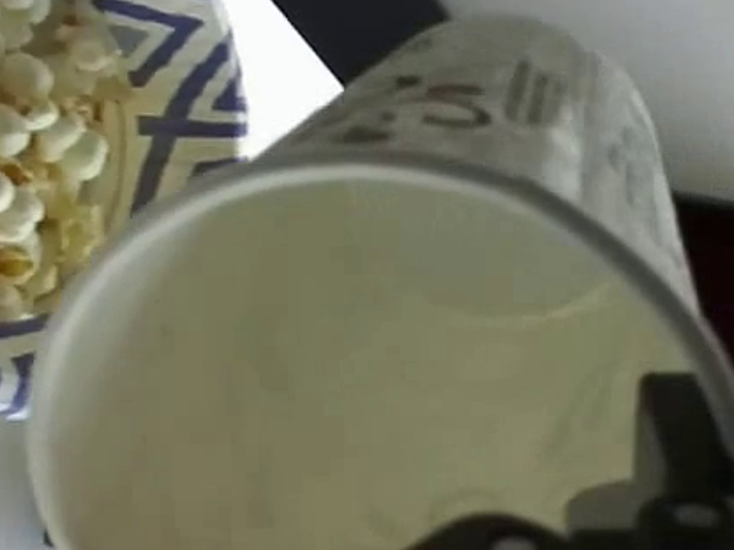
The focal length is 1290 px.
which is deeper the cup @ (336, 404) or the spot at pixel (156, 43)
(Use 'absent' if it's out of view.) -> The spot at pixel (156, 43), I'd say.
